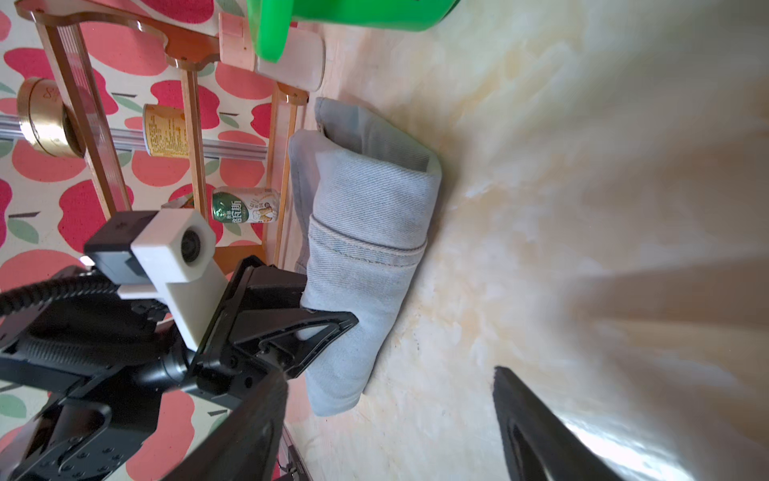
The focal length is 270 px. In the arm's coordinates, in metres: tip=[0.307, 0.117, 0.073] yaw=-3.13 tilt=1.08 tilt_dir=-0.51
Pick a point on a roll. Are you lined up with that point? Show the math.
Roll: at (365, 208)
Going straight down, the gripper lands at: (502, 347)
Offset right in the image ≈ -0.050 m
Offset up in the image ≈ 0.064 m
Image right, in the arm's axes = (cos(yaw), sin(yaw)) = (cos(-3.13), sin(-3.13)) = (-1.000, -0.012)
Image up, in the arm's axes = (-sin(yaw), cos(yaw)) = (0.012, -1.000)
Move = offset right × image right + offset up × image up = -0.050 × (-1.000, -0.012) + 0.064 × (0.012, -1.000) = (0.051, -0.063) m
New position = tip + move = (0.307, 0.117) + (0.051, -0.063) = (0.358, 0.054) m
Distance to move = √(0.051² + (-0.063)²) = 0.081 m
Lined up (within 0.02 m)? 0.081 ≥ 0.02, so no
